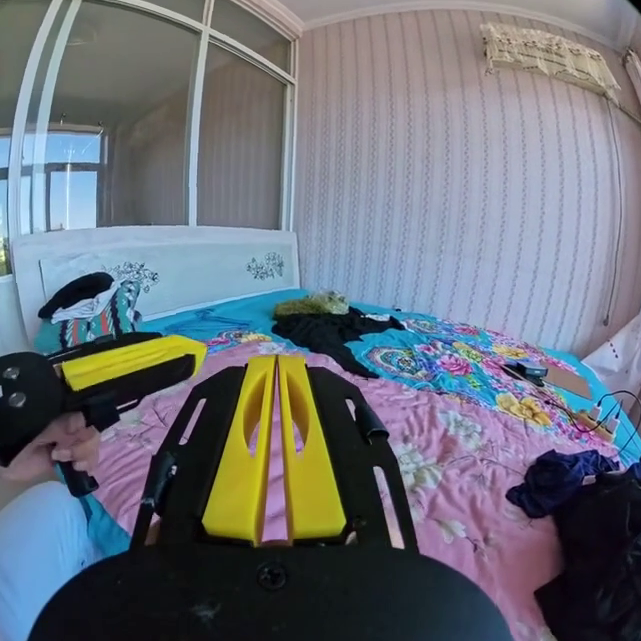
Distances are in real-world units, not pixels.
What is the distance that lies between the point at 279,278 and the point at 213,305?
2.647 ft

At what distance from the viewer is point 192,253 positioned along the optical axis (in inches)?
68.78

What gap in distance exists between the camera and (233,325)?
1684mm

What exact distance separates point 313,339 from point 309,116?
230.2 cm

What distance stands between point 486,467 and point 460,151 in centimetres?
224.7

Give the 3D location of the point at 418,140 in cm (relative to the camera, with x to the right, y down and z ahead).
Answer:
(85.1, -148.9, 205.7)

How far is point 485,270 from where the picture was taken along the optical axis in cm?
207.5

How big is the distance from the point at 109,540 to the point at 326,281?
2604 mm

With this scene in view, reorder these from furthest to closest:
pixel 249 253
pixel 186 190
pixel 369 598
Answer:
pixel 249 253 > pixel 186 190 > pixel 369 598

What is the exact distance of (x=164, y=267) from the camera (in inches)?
62.02

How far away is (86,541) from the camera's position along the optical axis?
34.4 centimetres

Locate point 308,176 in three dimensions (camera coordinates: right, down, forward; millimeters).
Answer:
(-77, -1404, 2591)

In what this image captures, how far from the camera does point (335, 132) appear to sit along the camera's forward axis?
235.0 cm

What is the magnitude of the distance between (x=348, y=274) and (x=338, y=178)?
898 mm

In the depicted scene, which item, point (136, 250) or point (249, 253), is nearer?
point (136, 250)

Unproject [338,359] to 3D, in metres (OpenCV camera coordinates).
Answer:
(0.085, 0.178, 1.300)

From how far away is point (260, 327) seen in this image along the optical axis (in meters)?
1.686

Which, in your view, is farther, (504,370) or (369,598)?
(504,370)

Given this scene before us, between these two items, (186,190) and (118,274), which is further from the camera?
(186,190)

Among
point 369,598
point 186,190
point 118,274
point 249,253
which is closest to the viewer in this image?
point 369,598

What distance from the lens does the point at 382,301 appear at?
8.367 feet

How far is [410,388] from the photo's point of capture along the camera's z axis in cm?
110.3

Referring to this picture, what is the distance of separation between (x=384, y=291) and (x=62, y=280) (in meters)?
2.384
